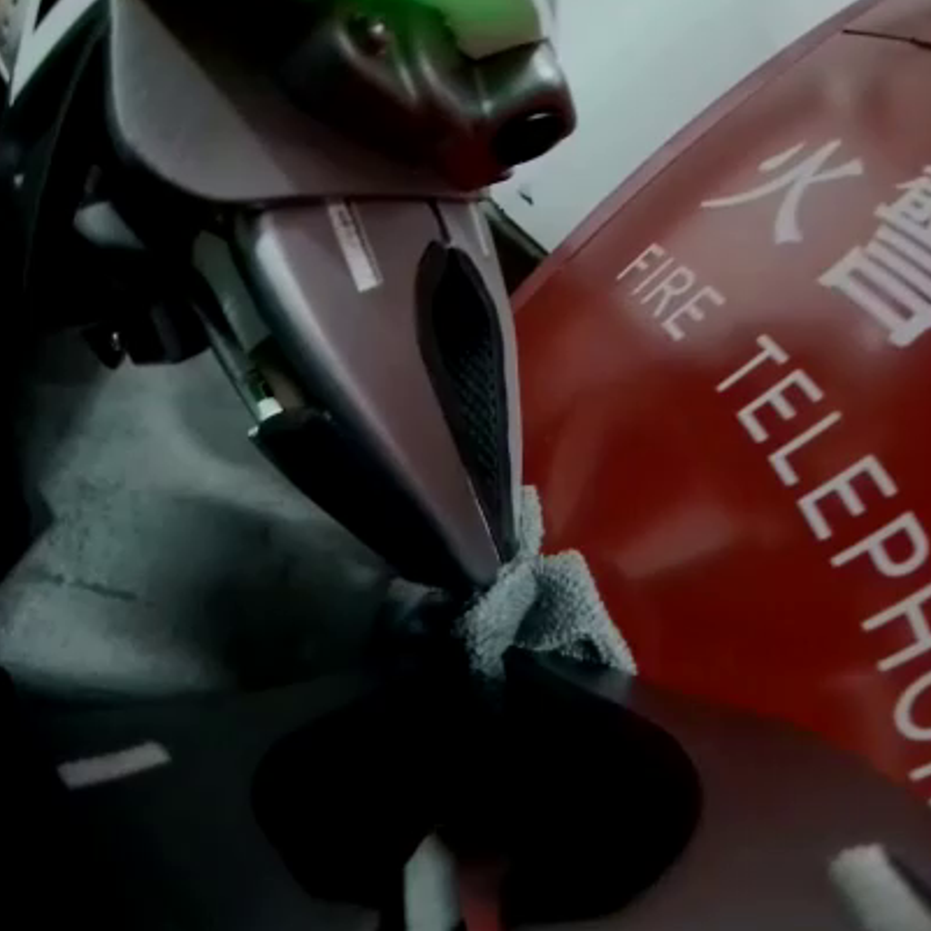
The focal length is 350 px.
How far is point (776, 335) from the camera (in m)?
0.069
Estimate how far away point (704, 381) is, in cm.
8.3
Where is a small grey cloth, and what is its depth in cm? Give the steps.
Position in the image: (546, 607)
Endpoints: (460, 639), (591, 573)
Size in the image = sqrt((591 - 460)**2 + (639 - 573)**2) = 147 px
Actual size ~ 3.7 cm
Distance from the camera = focal length * actual size / size in the image = 350 * 3.7 / 147 = 8.8 cm
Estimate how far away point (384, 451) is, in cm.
6.5
